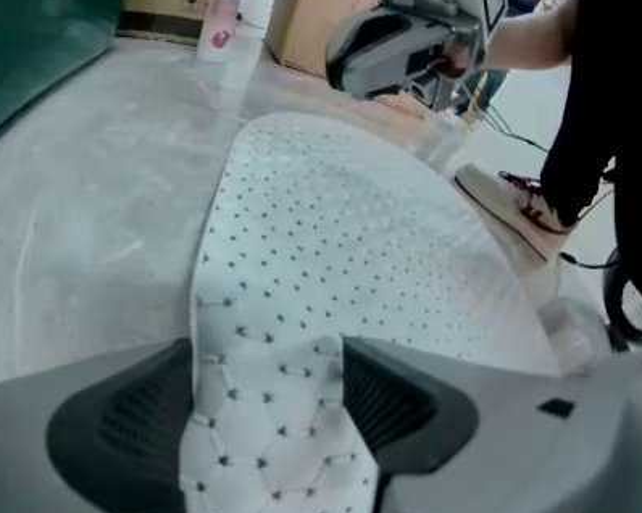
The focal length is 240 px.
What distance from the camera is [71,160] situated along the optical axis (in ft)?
0.379

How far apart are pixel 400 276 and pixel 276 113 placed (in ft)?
0.846

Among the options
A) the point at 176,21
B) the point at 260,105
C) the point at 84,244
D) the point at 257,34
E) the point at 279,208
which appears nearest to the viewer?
the point at 84,244

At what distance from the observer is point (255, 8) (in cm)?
122.2

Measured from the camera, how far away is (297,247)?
0.518 ft

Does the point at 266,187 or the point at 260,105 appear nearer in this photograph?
the point at 266,187

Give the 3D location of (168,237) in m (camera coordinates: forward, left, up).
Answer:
(0.126, 0.090, 0.009)

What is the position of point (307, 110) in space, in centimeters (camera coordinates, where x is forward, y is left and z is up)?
(36.6, 1.6, 24.5)

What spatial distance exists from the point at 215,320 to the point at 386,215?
185mm

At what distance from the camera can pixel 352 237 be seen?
0.622 feet

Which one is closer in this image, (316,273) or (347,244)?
(316,273)

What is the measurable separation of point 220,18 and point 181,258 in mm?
494

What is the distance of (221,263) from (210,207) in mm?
52

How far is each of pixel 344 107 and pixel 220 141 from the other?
37.0 centimetres

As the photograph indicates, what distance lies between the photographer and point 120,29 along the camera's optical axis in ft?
1.059

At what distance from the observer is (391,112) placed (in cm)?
65.4

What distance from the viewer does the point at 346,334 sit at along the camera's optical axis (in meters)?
0.124

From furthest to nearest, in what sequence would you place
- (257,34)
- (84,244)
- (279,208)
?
1. (257,34)
2. (279,208)
3. (84,244)

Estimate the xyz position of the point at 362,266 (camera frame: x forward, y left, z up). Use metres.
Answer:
(0.173, -0.029, -0.007)

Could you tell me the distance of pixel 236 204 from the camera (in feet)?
0.514

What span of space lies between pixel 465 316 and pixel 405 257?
69mm

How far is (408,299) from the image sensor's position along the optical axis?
0.180 meters

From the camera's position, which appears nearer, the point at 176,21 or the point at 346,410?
the point at 346,410
